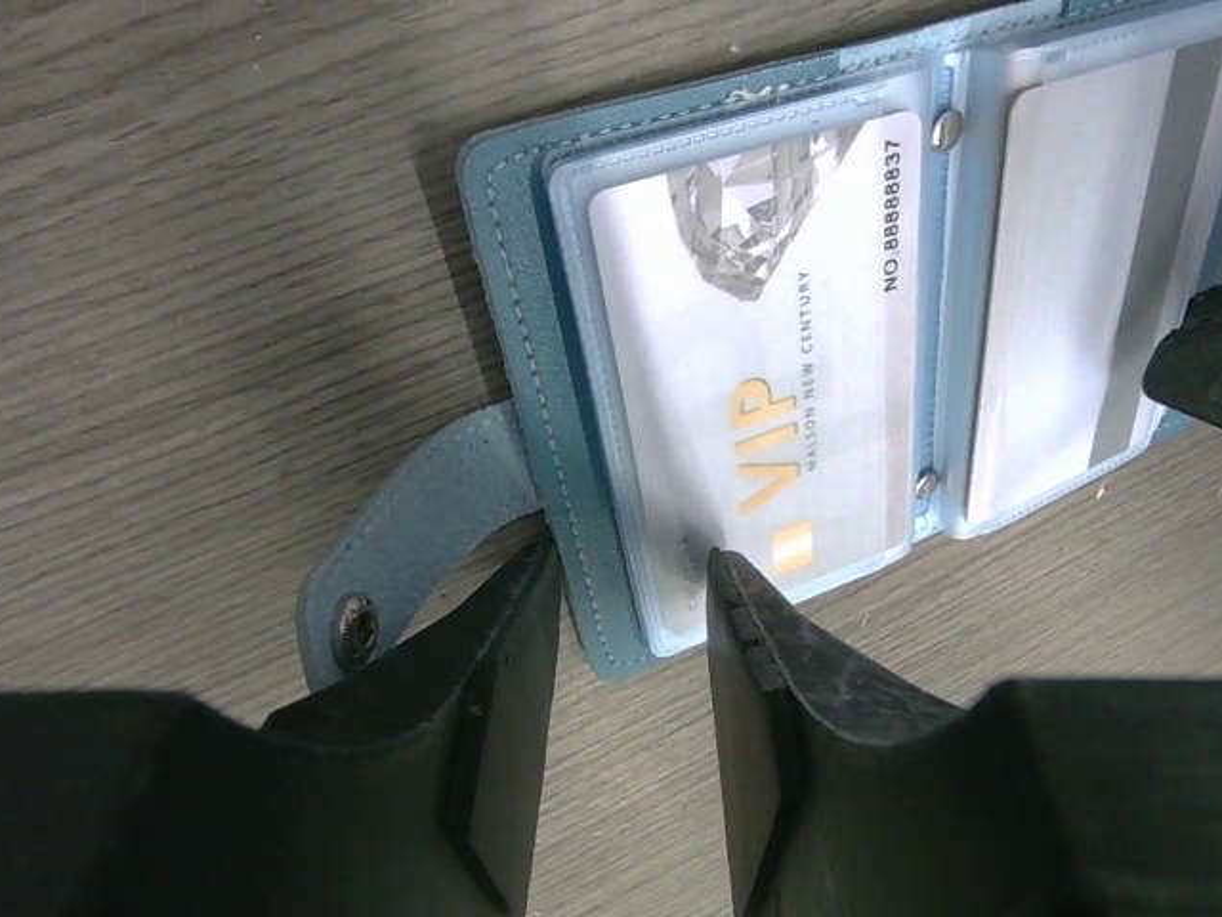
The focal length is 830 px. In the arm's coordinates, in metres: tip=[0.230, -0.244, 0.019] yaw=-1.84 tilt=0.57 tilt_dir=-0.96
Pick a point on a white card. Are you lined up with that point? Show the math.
White card: pixel (758, 243)
Spot straight below the gripper: (625, 562)
Error right in the image ≈ 0.020 m
Error up in the image ≈ 0.056 m
Image right, in the arm's axes = (cos(yaw), sin(yaw)) = (cos(-1.84), sin(-1.84)) = (-0.266, -0.964)
Image up, in the arm's axes = (-sin(yaw), cos(yaw)) = (0.964, -0.266)
Move = error right × image right + error up × image up = 0.020 × (-0.266, -0.964) + 0.056 × (0.964, -0.266) = (0.049, -0.034) m
Target = tip + move = (0.230, -0.244) + (0.049, -0.034) = (0.279, -0.278) m
Length of the move = √(0.049² + (-0.034)²) = 0.060 m
Lined up (within 0.02 m)? 0.060 ≥ 0.02, so no
